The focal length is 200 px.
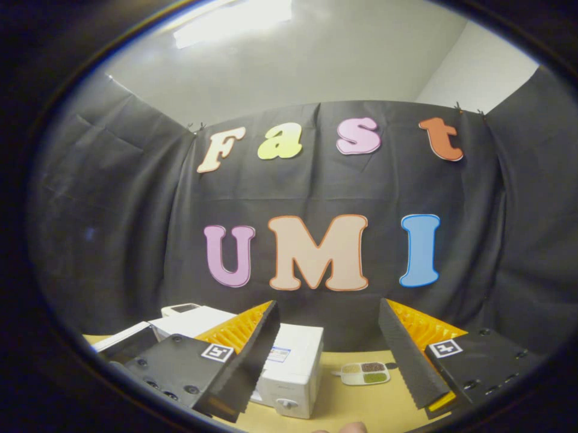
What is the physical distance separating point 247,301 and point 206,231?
370 millimetres

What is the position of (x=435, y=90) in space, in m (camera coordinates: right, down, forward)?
(1.078, -1.190, 0.867)

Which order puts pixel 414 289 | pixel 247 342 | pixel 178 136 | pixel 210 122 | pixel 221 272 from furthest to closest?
pixel 210 122 → pixel 178 136 → pixel 221 272 → pixel 414 289 → pixel 247 342

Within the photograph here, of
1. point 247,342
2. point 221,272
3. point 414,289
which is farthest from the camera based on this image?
point 221,272

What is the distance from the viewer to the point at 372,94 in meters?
1.35

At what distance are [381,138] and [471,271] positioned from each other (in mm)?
716

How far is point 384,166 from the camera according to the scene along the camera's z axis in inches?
25.05

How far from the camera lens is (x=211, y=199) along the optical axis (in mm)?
831

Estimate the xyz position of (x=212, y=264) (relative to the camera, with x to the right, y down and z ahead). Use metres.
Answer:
(-0.333, 0.222, 0.751)

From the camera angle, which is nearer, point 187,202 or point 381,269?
point 381,269

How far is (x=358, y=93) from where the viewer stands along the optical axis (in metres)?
1.38

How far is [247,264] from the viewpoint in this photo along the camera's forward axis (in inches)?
28.36

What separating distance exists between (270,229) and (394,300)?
54.7 centimetres

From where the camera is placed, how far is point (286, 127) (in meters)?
0.81

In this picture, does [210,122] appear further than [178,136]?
Yes

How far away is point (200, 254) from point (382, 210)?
0.77 m

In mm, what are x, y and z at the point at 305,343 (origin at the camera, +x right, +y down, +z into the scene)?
(22, 345, 371)

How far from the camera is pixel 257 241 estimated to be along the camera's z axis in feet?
2.41

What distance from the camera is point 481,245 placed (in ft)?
1.44

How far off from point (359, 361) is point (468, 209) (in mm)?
768

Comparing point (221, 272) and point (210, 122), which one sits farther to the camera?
point (210, 122)

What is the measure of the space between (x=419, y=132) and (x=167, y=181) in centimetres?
124.4

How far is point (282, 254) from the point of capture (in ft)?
2.27
